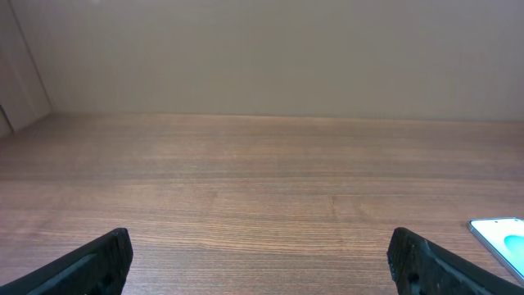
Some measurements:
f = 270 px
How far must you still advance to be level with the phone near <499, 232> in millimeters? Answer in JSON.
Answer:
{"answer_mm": 165}
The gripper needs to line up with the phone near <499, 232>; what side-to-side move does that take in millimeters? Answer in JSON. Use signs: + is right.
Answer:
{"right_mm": 281}
